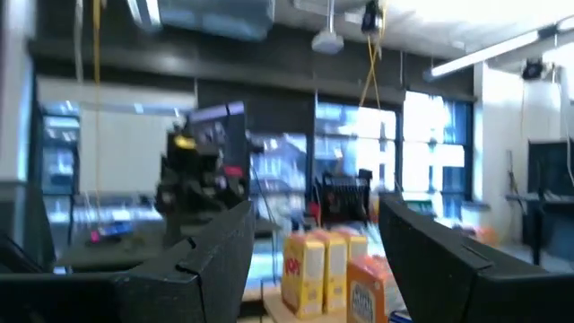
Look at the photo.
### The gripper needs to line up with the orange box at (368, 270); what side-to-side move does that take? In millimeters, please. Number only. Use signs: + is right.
+81

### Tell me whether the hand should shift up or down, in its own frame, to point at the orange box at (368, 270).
down

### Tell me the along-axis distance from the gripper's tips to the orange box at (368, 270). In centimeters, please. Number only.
19

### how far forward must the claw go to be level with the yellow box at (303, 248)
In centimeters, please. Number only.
30

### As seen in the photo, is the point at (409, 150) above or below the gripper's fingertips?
above

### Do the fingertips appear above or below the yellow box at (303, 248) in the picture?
above

